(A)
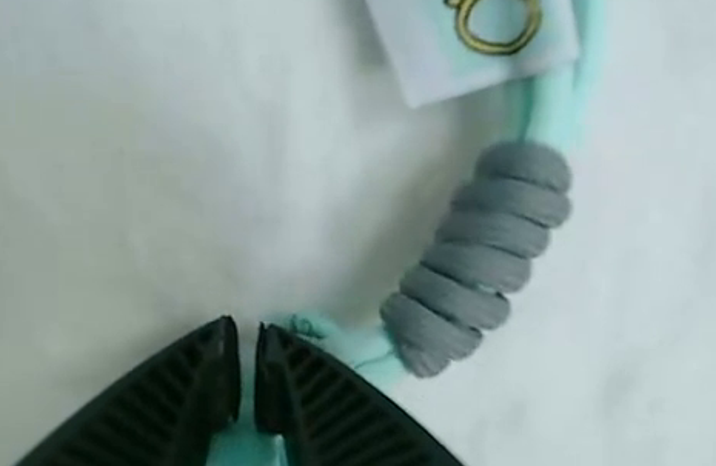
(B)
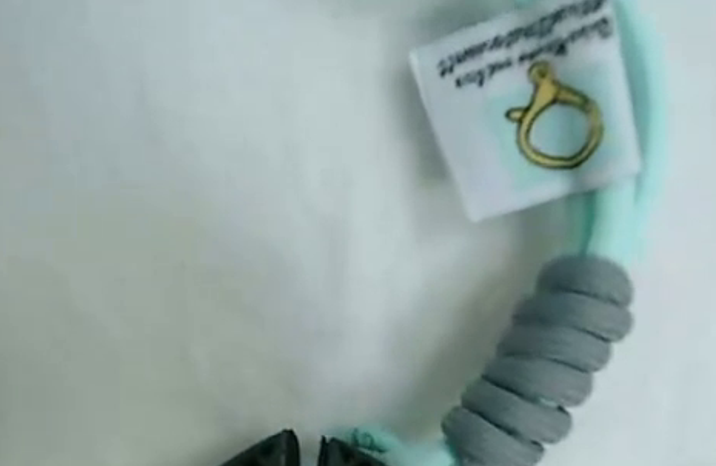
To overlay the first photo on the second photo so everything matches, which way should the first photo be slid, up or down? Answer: down
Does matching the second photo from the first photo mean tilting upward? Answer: yes
